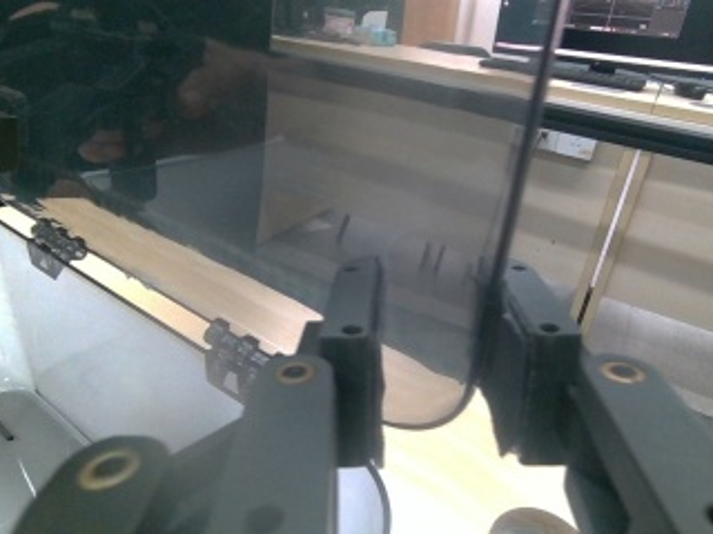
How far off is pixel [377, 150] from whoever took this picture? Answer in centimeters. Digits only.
9.5
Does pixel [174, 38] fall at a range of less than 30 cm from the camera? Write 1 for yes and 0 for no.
1
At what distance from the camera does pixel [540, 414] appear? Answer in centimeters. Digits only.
7.5
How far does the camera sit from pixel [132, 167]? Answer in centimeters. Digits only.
17.7
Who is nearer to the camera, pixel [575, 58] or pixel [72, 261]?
pixel [72, 261]
